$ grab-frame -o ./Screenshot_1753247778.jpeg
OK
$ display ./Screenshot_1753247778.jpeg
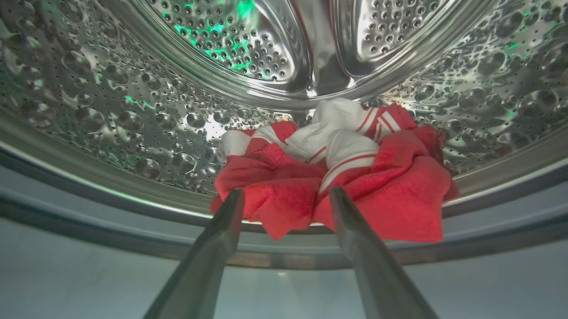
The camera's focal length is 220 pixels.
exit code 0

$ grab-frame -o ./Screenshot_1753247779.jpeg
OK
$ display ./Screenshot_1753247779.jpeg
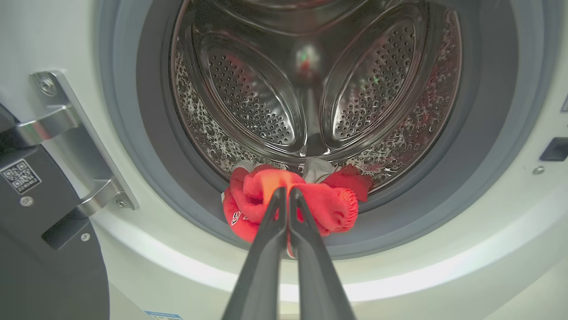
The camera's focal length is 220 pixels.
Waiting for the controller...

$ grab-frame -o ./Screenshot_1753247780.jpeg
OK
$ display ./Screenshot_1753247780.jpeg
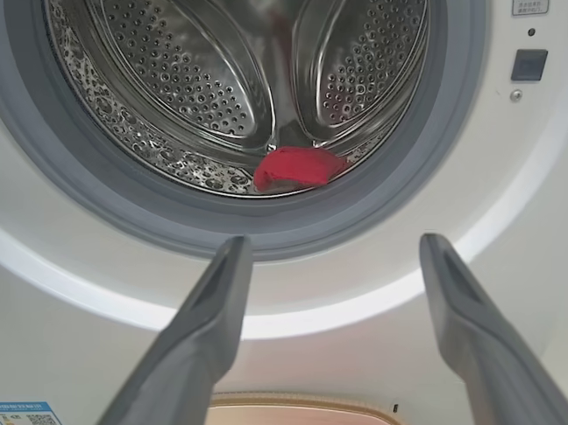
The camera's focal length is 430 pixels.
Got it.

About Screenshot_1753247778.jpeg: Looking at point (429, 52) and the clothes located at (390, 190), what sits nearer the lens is the clothes located at (390, 190).
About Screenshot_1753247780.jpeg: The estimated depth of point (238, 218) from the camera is 35 cm.
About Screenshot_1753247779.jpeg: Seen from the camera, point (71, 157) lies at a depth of 17 cm.
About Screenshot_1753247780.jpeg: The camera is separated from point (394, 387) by 42 cm.
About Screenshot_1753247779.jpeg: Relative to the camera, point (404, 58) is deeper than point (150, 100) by 24 cm.
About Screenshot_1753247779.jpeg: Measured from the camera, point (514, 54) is 12 cm away.
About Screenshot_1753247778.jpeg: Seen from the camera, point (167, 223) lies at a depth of 15 cm.
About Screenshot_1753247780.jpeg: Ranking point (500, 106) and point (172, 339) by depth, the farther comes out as point (500, 106).
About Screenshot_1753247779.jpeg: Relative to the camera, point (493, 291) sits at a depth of 26 cm.
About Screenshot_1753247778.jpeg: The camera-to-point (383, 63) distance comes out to 29 cm.
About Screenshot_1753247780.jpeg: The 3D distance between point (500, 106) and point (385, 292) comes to 17 cm.
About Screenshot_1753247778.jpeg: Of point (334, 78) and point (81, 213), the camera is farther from point (334, 78).
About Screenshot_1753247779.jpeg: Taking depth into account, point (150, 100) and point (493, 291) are 43 cm apart.
